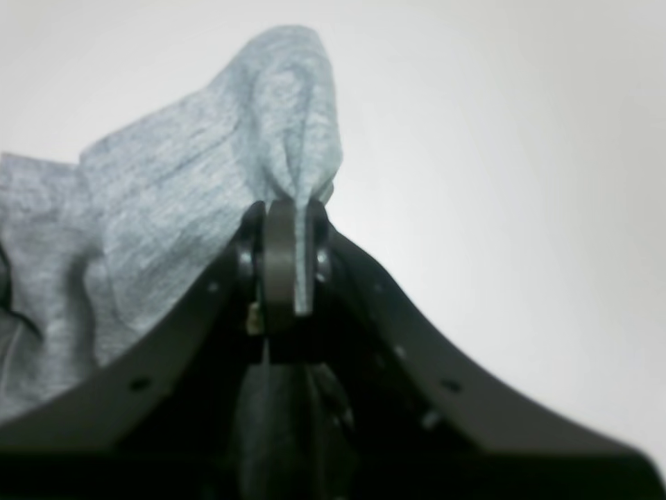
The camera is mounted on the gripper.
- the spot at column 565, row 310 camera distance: 14.3 cm
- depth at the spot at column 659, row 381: 14.1 cm
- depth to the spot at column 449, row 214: 14.6 cm
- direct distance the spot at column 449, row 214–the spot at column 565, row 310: 5.5 cm
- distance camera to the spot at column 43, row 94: 14.0 cm
